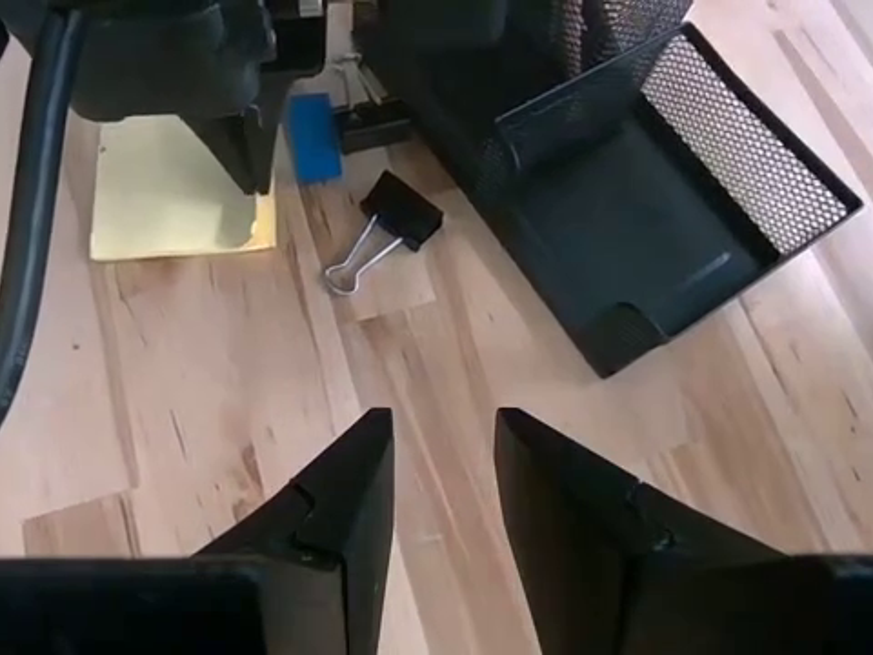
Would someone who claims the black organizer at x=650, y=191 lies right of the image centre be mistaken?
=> No.
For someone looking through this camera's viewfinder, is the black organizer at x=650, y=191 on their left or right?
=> Right.
